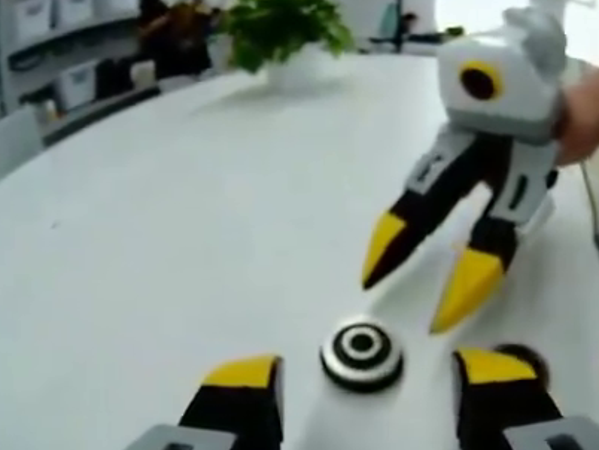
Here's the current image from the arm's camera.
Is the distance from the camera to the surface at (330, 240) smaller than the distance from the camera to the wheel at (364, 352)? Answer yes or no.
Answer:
No.
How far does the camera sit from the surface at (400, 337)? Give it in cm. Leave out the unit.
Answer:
17.6
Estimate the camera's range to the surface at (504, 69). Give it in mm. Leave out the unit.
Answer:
127
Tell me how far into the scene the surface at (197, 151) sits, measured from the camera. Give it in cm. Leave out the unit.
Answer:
47.2
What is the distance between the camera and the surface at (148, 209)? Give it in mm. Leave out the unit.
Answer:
339
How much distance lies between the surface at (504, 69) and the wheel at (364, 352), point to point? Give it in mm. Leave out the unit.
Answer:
168
